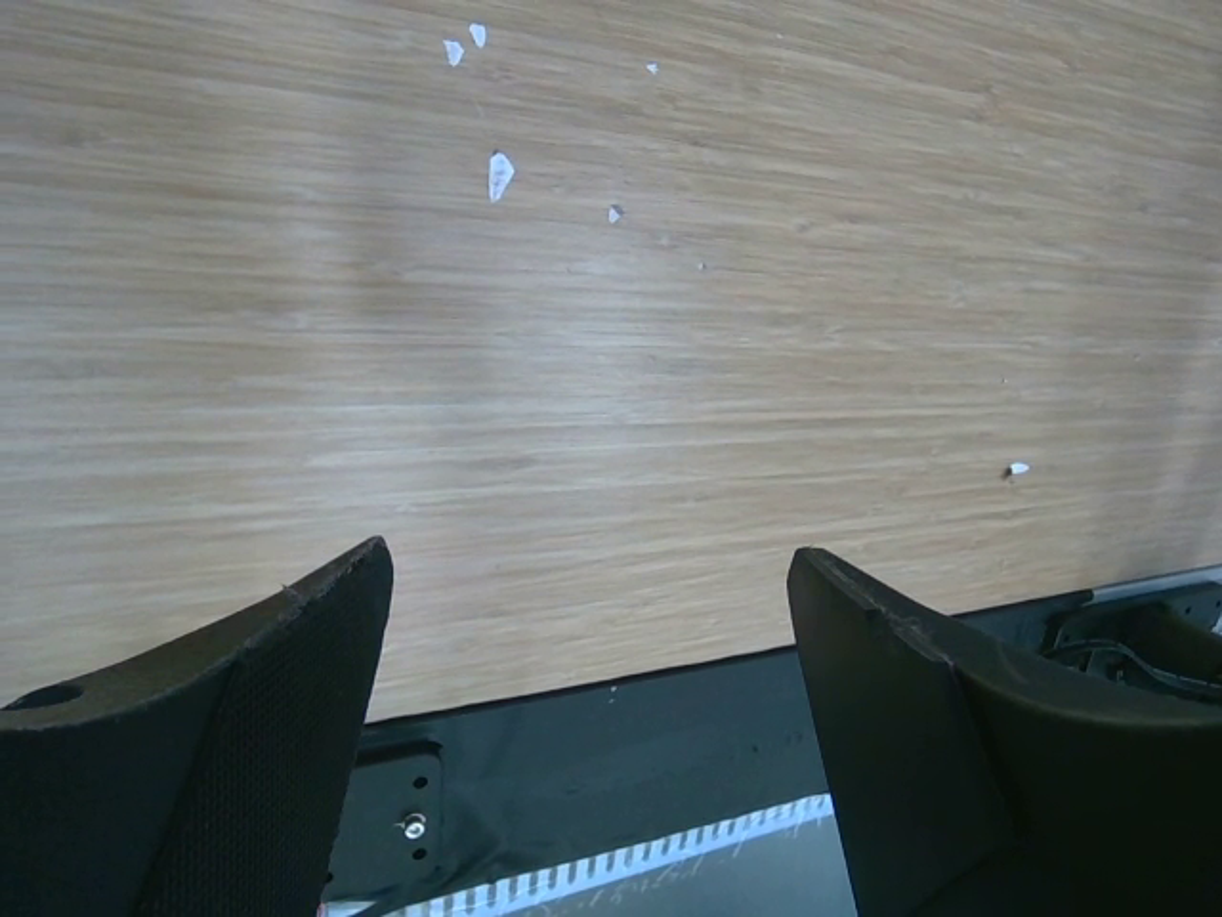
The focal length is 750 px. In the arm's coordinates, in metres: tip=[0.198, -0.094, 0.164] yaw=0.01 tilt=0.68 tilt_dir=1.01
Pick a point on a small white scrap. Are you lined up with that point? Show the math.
Small white scrap: pixel (499, 167)
Going straight down, the gripper lands at: (433, 394)
Offset right in the picture ≈ 0.028 m
Offset up in the picture ≈ 0.081 m
Picture right, in the arm's axes = (cos(yaw), sin(yaw)) = (cos(0.01), sin(0.01)) = (1.000, 0.010)
Picture up, in the arm's axes = (-sin(yaw), cos(yaw)) = (-0.010, 1.000)
Move = offset right · picture right + offset up · picture up = 0.028 · (1.000, 0.010) + 0.081 · (-0.010, 1.000) = (0.027, 0.081) m
Goal = tip + move = (0.198, -0.094) + (0.027, 0.081) = (0.225, -0.013) m
Distance to move = √(0.027² + 0.081²) = 0.085 m
Lined up (within 0.02 m)? 0.085 ≥ 0.02, so no
